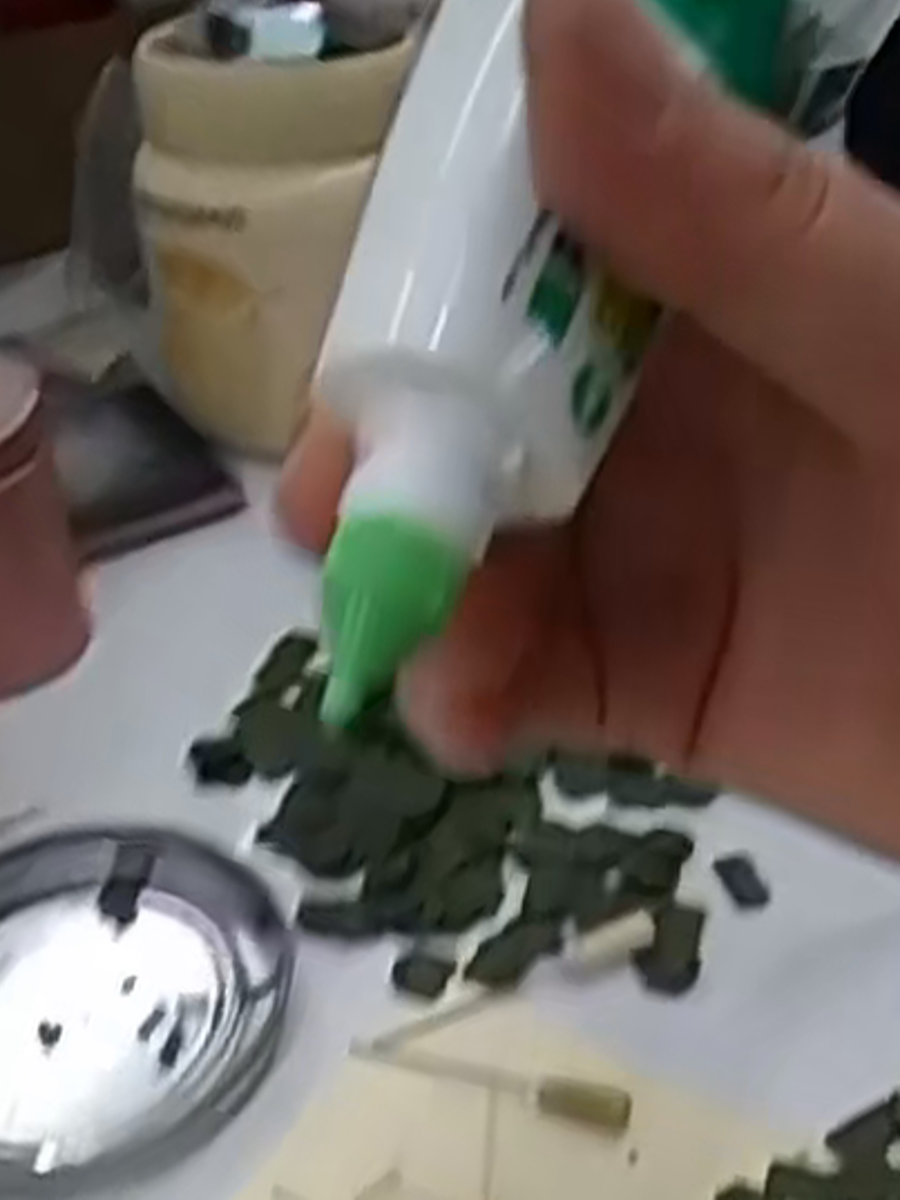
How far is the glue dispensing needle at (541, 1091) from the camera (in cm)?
28.8
